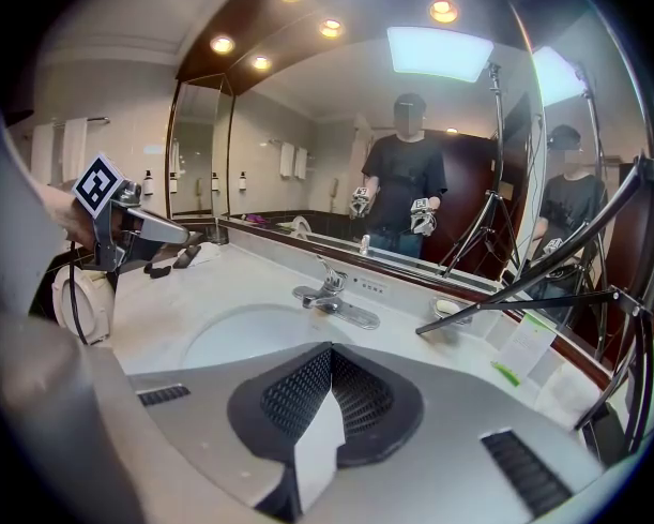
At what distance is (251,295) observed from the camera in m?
0.463

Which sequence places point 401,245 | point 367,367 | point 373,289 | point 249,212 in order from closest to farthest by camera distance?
point 367,367, point 373,289, point 401,245, point 249,212

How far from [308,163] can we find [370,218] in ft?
4.347

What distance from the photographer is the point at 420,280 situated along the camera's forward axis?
1.235 feet

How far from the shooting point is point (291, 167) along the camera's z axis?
1631mm

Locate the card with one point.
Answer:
[525, 348]

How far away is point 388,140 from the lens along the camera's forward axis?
863mm

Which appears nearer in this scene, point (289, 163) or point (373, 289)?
point (373, 289)

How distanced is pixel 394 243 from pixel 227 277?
959 mm

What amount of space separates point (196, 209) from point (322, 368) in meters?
1.637

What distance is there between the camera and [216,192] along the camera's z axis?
117.8cm

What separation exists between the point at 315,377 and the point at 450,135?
1915 millimetres

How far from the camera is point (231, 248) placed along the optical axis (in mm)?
813

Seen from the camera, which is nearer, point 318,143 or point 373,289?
point 373,289

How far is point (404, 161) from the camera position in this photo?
2.735ft

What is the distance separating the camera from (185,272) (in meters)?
0.525

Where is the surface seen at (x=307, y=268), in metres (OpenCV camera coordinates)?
(-0.069, 0.023, 0.578)

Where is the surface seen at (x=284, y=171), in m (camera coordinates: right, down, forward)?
(-0.466, -0.964, 1.581)
